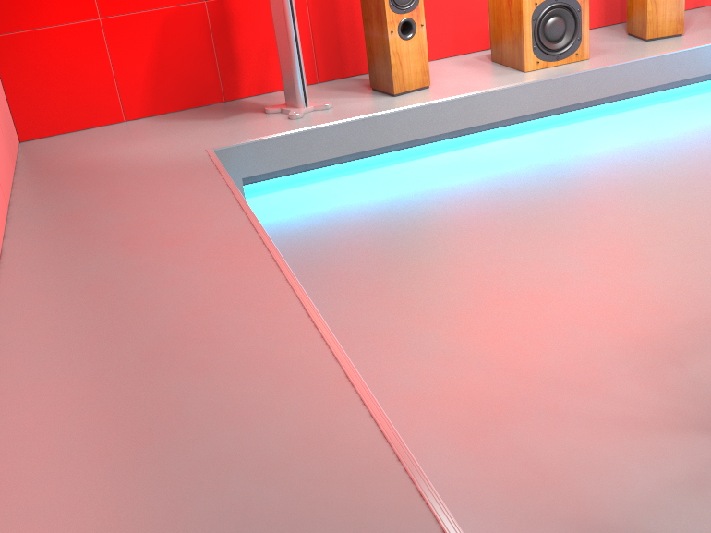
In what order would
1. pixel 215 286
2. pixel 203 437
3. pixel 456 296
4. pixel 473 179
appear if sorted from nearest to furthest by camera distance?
pixel 203 437
pixel 215 286
pixel 456 296
pixel 473 179

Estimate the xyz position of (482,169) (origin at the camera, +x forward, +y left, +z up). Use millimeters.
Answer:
(3511, -546, 418)

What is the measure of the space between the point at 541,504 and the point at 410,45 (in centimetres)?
255

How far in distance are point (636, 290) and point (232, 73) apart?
2436mm

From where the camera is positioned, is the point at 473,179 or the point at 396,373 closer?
the point at 396,373

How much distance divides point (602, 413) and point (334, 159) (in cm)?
216

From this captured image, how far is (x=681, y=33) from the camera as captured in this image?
4.21 metres

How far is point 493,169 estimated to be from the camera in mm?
3494

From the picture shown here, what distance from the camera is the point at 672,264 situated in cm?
254

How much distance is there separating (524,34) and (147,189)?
195cm

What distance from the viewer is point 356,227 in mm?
3107

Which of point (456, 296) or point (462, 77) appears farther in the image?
point (462, 77)

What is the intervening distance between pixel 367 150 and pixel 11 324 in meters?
1.87

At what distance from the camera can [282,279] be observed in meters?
2.21

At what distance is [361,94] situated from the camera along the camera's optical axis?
3.93m

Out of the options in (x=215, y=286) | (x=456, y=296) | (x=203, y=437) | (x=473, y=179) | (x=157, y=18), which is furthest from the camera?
(x=157, y=18)

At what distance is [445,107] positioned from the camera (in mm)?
3663

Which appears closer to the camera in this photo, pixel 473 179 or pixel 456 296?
pixel 456 296

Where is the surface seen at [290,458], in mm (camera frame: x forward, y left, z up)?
(1532, 121, -356)

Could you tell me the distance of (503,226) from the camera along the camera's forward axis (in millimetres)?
2950

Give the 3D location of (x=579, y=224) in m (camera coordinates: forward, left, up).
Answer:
(2.89, -0.79, 0.15)

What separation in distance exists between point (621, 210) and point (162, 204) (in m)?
1.64

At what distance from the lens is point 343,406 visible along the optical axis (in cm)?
166
